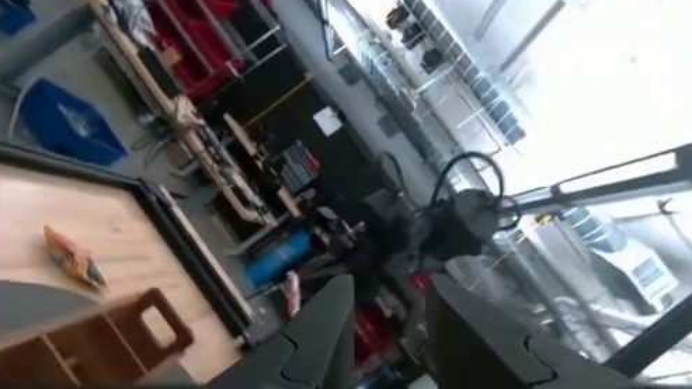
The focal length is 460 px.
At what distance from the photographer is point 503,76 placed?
391.3 cm

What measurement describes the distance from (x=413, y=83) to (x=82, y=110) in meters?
3.05

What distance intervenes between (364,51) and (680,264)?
353.9 cm

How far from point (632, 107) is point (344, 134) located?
278.3 cm

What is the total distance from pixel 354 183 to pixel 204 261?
4.15 metres

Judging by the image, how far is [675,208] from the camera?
3.32 meters

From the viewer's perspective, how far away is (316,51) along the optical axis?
16.571 ft

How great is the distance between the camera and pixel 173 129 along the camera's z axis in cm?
208.1

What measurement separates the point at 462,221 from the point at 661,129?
9.724 feet

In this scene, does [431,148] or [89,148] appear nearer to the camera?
[89,148]

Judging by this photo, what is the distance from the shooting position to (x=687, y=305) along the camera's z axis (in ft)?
2.40

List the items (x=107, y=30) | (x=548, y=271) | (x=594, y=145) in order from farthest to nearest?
(x=548, y=271), (x=594, y=145), (x=107, y=30)

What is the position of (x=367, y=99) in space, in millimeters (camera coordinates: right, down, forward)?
(230, -1036, 5033)

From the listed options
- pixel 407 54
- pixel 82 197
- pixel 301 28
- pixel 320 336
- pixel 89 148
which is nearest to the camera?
pixel 320 336

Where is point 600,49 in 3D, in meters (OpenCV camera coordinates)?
(1.662, -0.943, 2.989)

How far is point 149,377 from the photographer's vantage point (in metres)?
0.37

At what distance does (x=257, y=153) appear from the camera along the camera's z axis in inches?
179.76

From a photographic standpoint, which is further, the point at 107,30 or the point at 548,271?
the point at 548,271

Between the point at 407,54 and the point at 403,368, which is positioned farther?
the point at 407,54

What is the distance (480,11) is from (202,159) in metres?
2.85

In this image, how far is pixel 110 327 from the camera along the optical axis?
14.52 inches

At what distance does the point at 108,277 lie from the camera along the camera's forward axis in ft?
1.72

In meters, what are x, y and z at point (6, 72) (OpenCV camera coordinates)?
(-1.849, -0.662, 2.504)
